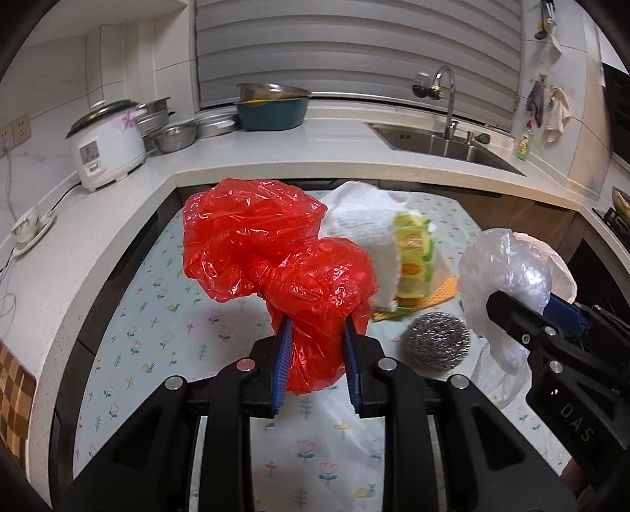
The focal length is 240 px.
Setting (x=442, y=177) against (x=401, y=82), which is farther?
(x=401, y=82)

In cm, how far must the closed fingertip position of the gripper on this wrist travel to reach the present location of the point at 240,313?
19.4

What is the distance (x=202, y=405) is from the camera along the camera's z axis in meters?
0.061

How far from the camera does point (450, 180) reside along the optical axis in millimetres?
529

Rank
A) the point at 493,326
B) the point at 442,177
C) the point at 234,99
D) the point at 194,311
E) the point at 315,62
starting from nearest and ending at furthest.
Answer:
the point at 493,326, the point at 194,311, the point at 442,177, the point at 315,62, the point at 234,99

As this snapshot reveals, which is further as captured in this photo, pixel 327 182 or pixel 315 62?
pixel 315 62

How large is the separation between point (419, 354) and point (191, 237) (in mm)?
225

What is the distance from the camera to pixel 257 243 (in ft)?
0.402

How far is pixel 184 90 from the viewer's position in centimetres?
78.8

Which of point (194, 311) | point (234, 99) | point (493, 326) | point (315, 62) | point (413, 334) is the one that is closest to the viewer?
point (493, 326)

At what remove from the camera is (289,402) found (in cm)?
21.1

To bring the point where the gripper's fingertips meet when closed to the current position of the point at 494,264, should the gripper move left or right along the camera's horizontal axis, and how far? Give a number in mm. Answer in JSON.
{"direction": "right", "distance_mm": 100}

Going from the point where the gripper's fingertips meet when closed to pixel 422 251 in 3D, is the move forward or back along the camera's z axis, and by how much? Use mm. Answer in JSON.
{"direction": "forward", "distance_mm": 85}

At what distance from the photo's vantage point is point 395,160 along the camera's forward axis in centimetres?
52.7

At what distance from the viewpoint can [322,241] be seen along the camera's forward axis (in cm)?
13.2

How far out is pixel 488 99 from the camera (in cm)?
84.3

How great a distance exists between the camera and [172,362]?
0.772 feet

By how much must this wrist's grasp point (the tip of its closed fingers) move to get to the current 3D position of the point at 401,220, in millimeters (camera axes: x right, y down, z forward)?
(80, -67, 83)

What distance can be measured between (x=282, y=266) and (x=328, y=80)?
1.070m

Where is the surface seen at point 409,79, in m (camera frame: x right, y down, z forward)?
(0.432, -0.810, 0.839)

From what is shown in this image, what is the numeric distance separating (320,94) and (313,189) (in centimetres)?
66.2

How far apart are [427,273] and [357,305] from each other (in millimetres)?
162

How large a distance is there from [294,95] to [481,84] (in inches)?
39.41

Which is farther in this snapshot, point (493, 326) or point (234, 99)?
point (234, 99)

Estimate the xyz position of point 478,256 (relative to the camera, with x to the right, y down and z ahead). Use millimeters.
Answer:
(95, 1, 119)

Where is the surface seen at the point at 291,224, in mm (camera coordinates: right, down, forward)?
(-13, -17, 129)

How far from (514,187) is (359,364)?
0.777 metres
